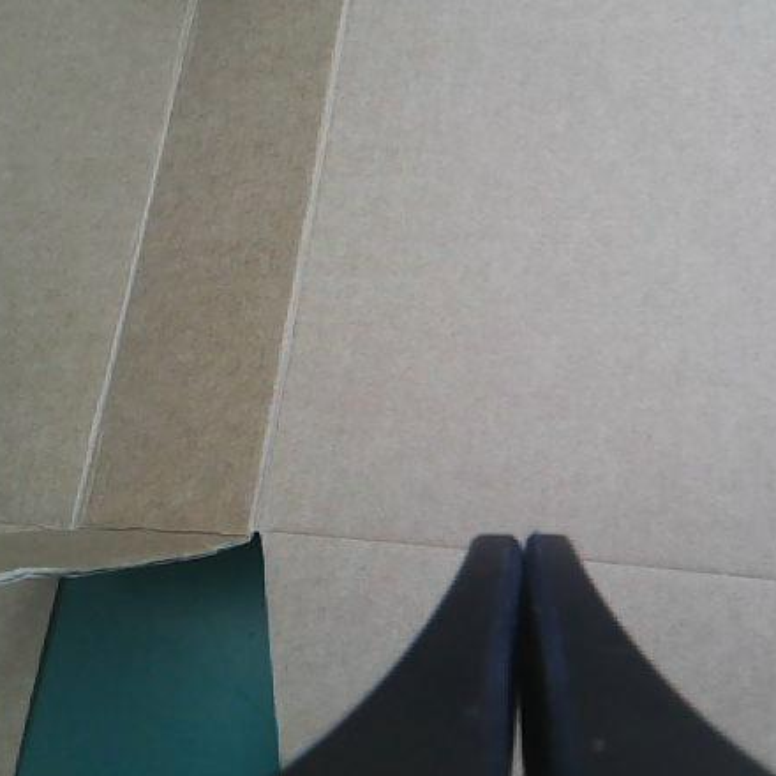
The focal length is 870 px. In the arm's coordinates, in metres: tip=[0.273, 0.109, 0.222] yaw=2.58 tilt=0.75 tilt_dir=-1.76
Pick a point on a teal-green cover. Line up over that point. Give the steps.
Teal-green cover: at (150, 731)
Spot straight below the gripper: (670, 632)
Offset right in the picture ≈ -0.170 m
Offset up in the picture ≈ -0.032 m
Picture right, in the arm's axes = (cos(yaw), sin(yaw)) = (cos(2.58), sin(2.58)) = (-0.846, 0.533)
Picture up, in the arm's axes = (-sin(yaw), cos(yaw)) = (-0.533, -0.846)
Move = offset right × picture right + offset up × picture up = -0.170 × (-0.846, 0.533) + (-0.032) × (-0.533, -0.846) = (0.161, -0.064) m
New position = tip + move = (0.273, 0.109) + (0.161, -0.064) = (0.434, 0.045) m
Distance to move = √(0.161² + (-0.064)²) = 0.173 m
Lined up before moving (within 0.02 m)? 0.173 ≥ 0.02, so no
